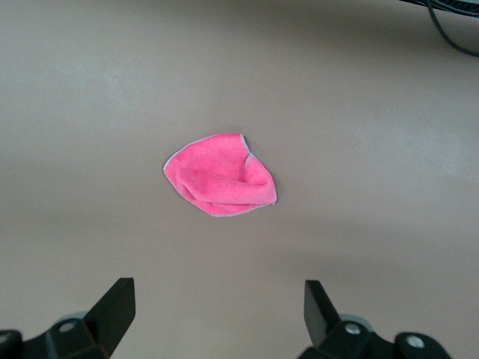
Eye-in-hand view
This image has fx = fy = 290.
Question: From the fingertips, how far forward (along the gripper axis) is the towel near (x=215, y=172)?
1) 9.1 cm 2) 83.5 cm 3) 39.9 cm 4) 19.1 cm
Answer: 3) 39.9 cm

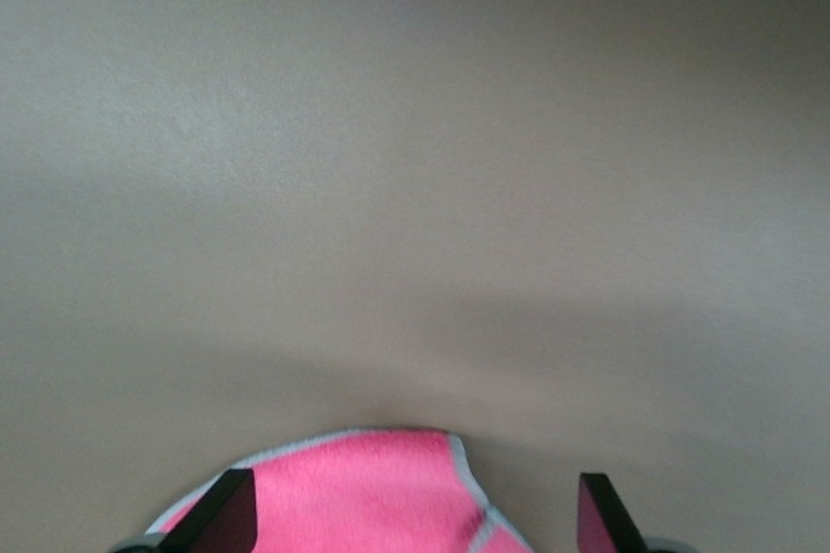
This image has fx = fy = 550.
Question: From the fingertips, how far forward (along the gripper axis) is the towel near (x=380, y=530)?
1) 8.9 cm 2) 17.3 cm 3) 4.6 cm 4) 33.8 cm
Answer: 1) 8.9 cm

